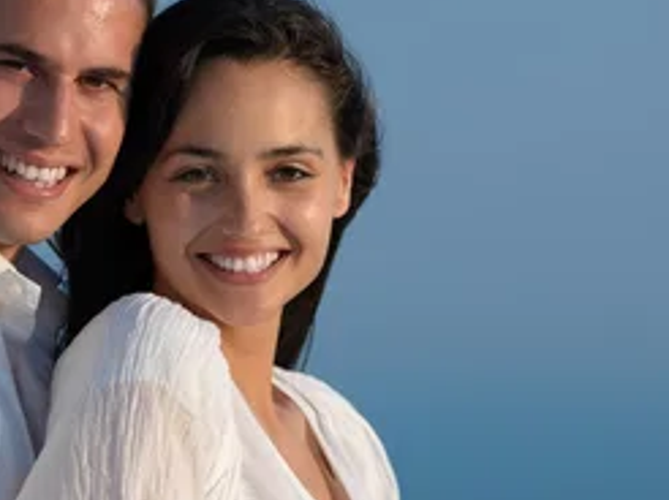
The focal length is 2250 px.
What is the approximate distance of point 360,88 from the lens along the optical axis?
354 centimetres

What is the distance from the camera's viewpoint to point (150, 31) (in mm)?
3337

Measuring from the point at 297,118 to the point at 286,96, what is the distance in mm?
39

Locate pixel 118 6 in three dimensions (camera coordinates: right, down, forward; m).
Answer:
(-0.31, -0.35, 3.21)

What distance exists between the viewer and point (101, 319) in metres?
3.09

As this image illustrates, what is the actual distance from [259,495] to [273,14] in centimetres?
71

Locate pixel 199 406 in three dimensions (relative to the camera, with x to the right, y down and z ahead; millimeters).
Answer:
(-179, 208, 2996)

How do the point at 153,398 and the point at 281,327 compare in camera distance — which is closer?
the point at 153,398

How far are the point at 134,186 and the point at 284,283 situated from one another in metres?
0.28

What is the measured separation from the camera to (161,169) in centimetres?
334

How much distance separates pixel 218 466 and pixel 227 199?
18.9 inches

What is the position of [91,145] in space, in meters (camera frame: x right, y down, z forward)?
(-0.35, -0.15, 3.19)

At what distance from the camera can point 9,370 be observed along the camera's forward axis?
311cm

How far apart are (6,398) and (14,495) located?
14cm

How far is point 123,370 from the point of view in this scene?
9.75ft

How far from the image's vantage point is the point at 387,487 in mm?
3811

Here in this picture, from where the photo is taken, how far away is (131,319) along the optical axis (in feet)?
10.0

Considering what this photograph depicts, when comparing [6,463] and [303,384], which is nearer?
[6,463]

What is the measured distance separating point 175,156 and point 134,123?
78 mm

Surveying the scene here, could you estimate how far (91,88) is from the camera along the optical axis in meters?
3.21

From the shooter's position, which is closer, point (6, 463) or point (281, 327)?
point (6, 463)
